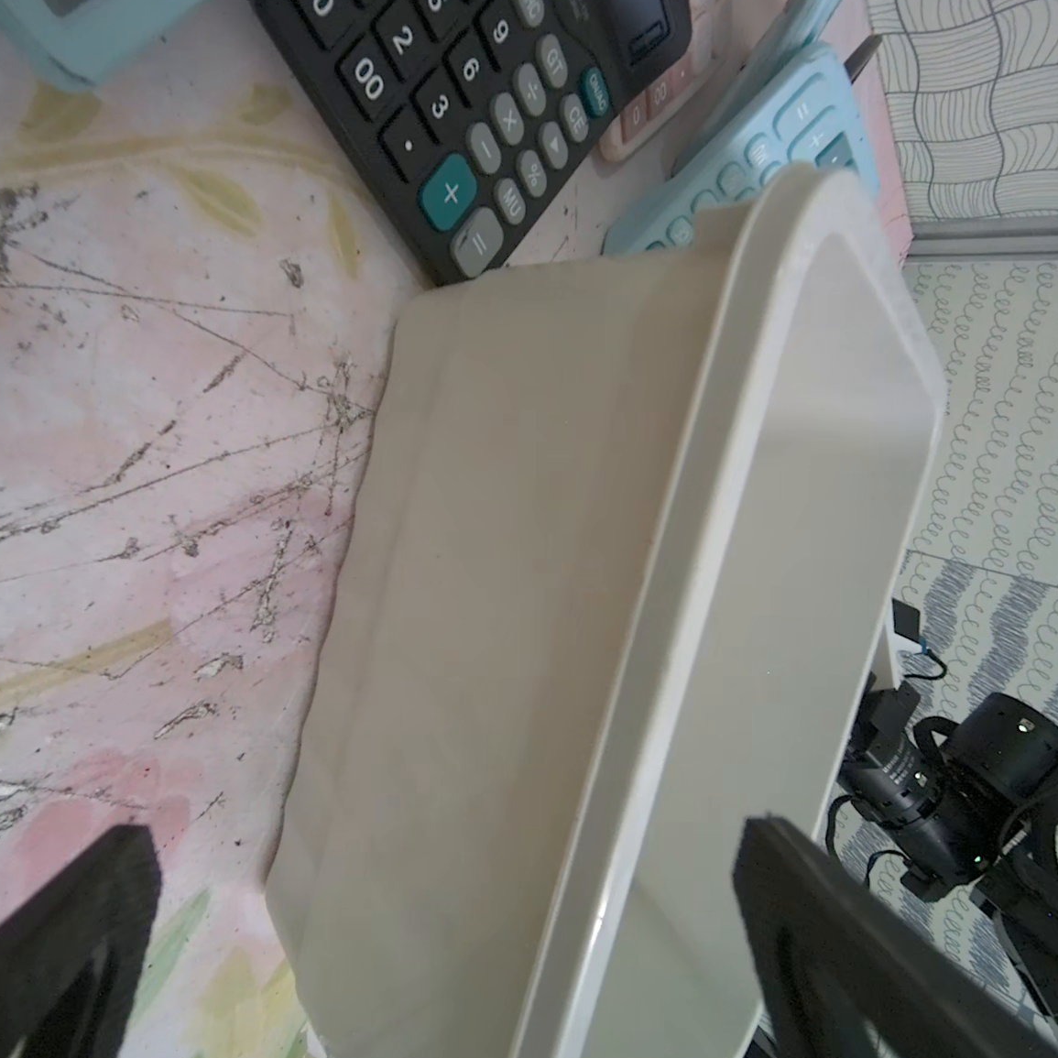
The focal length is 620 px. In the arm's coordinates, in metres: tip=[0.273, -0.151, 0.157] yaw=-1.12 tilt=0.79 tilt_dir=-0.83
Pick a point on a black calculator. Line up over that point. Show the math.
Black calculator: pixel (468, 77)
Where the gripper would land: (135, 591)
Offset right in the image: about 0.117 m
Offset up in the image: about 0.151 m
Image right, in the arm's axes = (cos(yaw), sin(yaw)) = (cos(-1.12), sin(-1.12)) = (0.436, -0.900)
Image up, in the arm's axes = (-sin(yaw), cos(yaw)) = (0.900, 0.436)
Move = offset right * image right + offset up * image up = 0.117 * (0.436, -0.900) + 0.151 * (0.900, 0.436) = (0.187, -0.039) m
New position = tip + move = (0.273, -0.151) + (0.187, -0.039) = (0.460, -0.190) m
Length of the move = sqrt(0.187^2 + (-0.039)^2) = 0.191 m
Lined up before moving (within 0.02 m)? 0.191 >= 0.02, so no
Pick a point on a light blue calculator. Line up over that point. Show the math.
Light blue calculator: pixel (803, 119)
Where the gripper would land: (135, 591)
Offset right in the image: about 0.268 m
Offset up in the image: about 0.157 m
Image right, in the arm's axes = (cos(yaw), sin(yaw)) = (cos(-1.12), sin(-1.12)) = (0.436, -0.900)
Image up, in the arm's axes = (-sin(yaw), cos(yaw)) = (0.900, 0.436)
Move = offset right * image right + offset up * image up = 0.268 * (0.436, -0.900) + 0.157 * (0.900, 0.436) = (0.258, -0.173) m
New position = tip + move = (0.273, -0.151) + (0.258, -0.173) = (0.531, -0.324) m
Length of the move = sqrt(0.258^2 + (-0.173)^2) = 0.311 m
Lined up before moving (within 0.02 m)? 0.311 >= 0.02, so no
